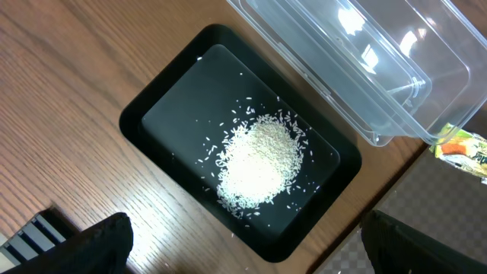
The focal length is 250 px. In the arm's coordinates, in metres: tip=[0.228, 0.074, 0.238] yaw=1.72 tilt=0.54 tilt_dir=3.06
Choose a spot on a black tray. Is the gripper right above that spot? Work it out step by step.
Black tray: pixel (217, 74)
Spot straight below the gripper: (220, 173)
Gap right in the image ~ -0.007 m
Gap up in the image ~ 0.138 m
Image right, in the arm's axes = (cos(yaw), sin(yaw)) = (cos(1.72), sin(1.72)) = (-0.149, 0.989)
Image up, in the arm's axes = (-sin(yaw), cos(yaw)) = (-0.989, -0.149)
Move = gap right * image right + gap up * image up = -0.007 * (-0.149, 0.989) + 0.138 * (-0.989, -0.149) = (-0.135, -0.027) m
New position = tip + move = (0.228, 0.074) + (-0.135, -0.027) = (0.093, 0.047) m
Distance to move = sqrt((-0.135)**2 + (-0.027)**2) = 0.138 m
Lined up (within 0.02 m)? 0.138 >= 0.02, so no
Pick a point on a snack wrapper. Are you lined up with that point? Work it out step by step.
Snack wrapper: pixel (462, 152)
Spot straight below the gripper: (220, 173)
Gap right in the image ~ 0.352 m
Gap up in the image ~ 0.031 m
Image right, in the arm's axes = (cos(yaw), sin(yaw)) = (cos(1.72), sin(1.72)) = (-0.149, 0.989)
Image up, in the arm's axes = (-sin(yaw), cos(yaw)) = (-0.989, -0.149)
Move = gap right * image right + gap up * image up = 0.352 * (-0.149, 0.989) + 0.031 * (-0.989, -0.149) = (-0.083, 0.344) m
New position = tip + move = (0.228, 0.074) + (-0.083, 0.344) = (0.145, 0.418) m
Distance to move = sqrt((-0.083)**2 + 0.344**2) = 0.354 m
Lined up (within 0.02 m)? 0.354 >= 0.02, so no
